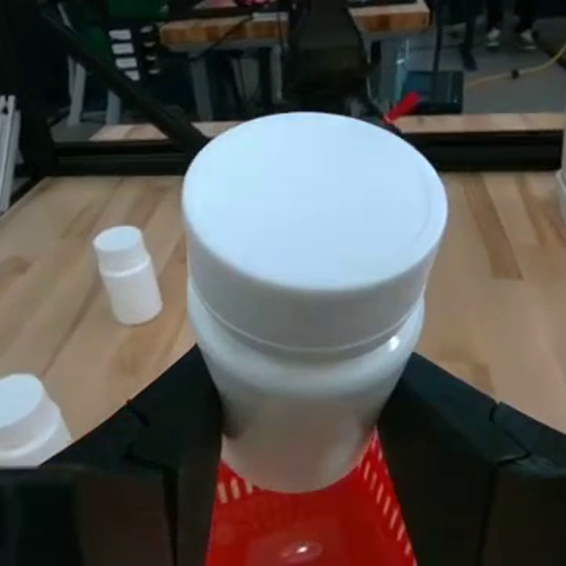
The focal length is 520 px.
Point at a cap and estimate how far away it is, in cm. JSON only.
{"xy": [310, 213], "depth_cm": 6.4}
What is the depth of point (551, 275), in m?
0.41
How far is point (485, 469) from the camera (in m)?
0.06
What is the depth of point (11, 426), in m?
0.25
